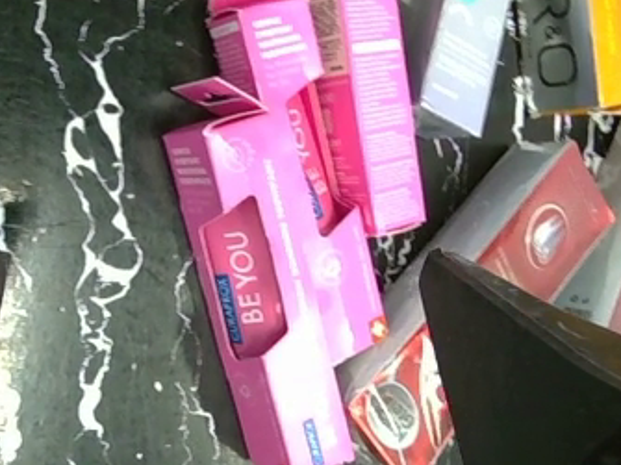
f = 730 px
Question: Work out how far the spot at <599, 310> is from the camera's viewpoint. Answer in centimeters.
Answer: around 43.2 cm

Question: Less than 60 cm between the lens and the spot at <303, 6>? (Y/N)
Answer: Y

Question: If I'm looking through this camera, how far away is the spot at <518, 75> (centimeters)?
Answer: around 43.8 cm

